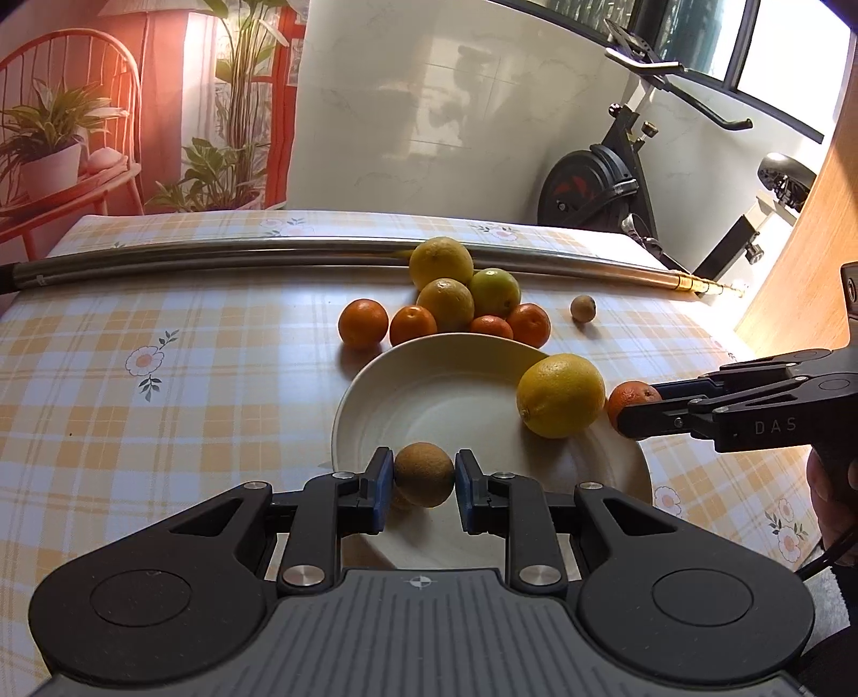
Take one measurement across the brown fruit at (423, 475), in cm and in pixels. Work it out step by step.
Real size ≈ 2.5 cm
Edges: (423, 507), (425, 442)
Apparent size = √((425 - 423)² + (507 - 442)²) = 65 px
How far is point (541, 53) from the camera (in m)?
1.121
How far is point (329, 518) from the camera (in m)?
0.081
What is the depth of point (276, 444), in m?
0.221
